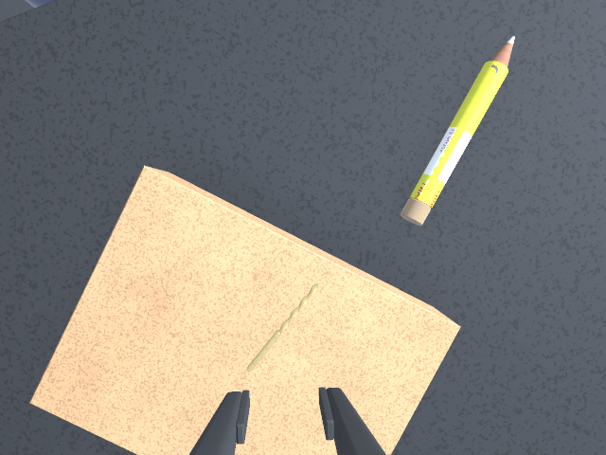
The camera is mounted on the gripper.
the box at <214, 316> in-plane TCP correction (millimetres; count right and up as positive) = (-38, 2)
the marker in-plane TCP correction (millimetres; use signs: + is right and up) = (108, 105)
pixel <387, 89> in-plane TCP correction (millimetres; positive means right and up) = (69, 137)
